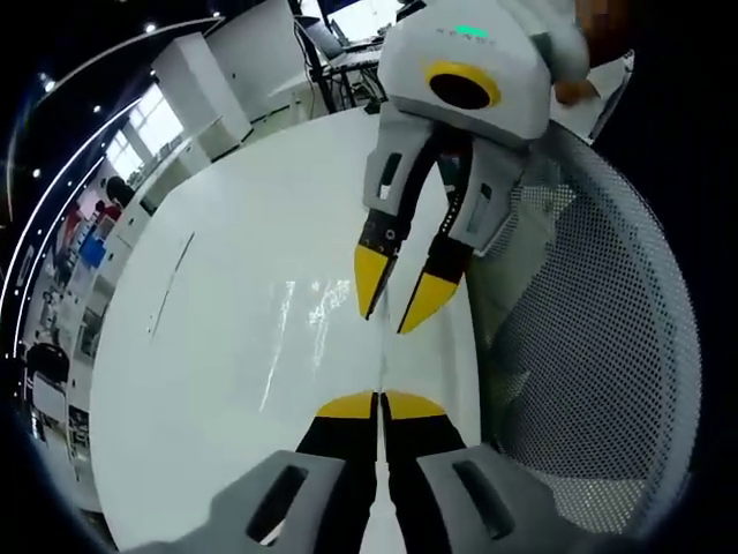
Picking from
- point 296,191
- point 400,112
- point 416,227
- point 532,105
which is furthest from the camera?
point 296,191

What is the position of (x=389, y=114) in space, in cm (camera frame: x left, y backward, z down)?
(-0.7, -11.2, -8.9)

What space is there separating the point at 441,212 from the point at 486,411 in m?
0.247

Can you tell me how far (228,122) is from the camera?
2.594m

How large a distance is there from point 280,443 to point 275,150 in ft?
2.301

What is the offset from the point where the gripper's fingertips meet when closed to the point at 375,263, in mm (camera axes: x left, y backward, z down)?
(-2, -25, -60)

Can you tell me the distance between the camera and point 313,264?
320 millimetres

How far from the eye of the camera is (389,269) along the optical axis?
150 mm

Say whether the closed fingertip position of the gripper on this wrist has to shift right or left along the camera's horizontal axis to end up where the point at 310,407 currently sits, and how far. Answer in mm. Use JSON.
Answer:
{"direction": "left", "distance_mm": 65}

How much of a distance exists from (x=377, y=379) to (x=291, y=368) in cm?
10.1

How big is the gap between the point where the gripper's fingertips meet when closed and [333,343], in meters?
0.139

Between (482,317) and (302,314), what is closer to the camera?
(482,317)

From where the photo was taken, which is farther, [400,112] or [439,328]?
[439,328]

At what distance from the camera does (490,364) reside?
216 millimetres

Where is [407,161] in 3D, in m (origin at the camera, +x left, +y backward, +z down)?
(-0.017, -0.121, -0.064)

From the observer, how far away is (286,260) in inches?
13.32

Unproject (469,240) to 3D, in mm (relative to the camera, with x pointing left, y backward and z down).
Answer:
(-53, -130, -21)

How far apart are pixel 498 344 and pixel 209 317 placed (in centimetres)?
40.6

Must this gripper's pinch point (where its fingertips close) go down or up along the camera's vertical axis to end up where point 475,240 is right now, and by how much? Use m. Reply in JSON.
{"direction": "up", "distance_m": 0.072}

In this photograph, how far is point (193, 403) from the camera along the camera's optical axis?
9.86 inches

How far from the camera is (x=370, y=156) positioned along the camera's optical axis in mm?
128

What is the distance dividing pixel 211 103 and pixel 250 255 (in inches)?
146.49

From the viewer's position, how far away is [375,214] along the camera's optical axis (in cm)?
14.0

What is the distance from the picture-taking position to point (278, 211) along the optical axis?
41.0 cm

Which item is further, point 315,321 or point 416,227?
point 416,227

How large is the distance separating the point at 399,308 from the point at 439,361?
71mm

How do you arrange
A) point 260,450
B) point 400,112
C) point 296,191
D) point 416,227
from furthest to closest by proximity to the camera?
1. point 296,191
2. point 416,227
3. point 260,450
4. point 400,112
